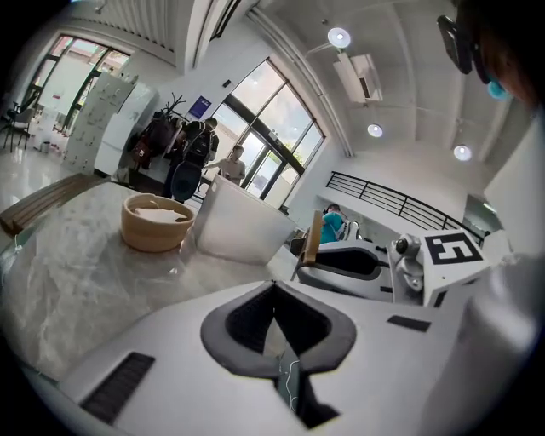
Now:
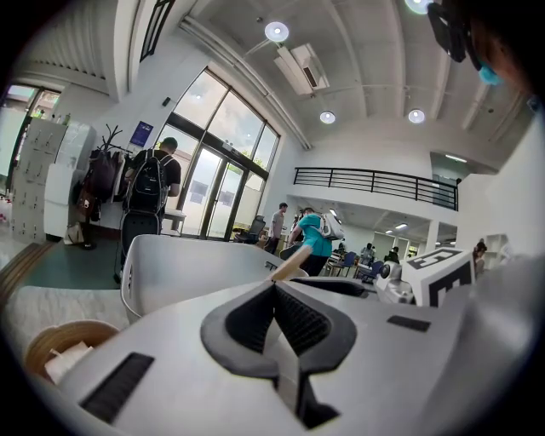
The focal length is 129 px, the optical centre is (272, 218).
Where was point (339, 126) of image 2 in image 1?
[385, 142]
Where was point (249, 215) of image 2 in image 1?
[275, 203]
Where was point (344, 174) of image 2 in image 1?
[377, 190]
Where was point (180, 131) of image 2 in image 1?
[233, 112]
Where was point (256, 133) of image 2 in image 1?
[303, 129]
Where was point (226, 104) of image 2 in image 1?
[280, 95]
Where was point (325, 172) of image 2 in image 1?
[360, 183]
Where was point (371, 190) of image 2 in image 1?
[399, 214]
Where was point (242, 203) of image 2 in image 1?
[272, 190]
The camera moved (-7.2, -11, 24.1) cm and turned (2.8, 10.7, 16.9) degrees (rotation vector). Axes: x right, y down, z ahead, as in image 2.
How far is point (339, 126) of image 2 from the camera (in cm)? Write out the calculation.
Match in image 1: (385, 142)
Lens distortion: too large to triangulate
Depth by eye ~ 458.6 cm
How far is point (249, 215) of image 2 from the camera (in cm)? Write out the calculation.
Match in image 1: (275, 203)
Lens distortion: small
Without the rotation = (275, 203) rotated by (-2.8, -10.7, -16.9) degrees = (247, 212)
Shift in y = 212 - 215 = -3 px, too small to triangulate
Depth by eye ~ 450.3 cm
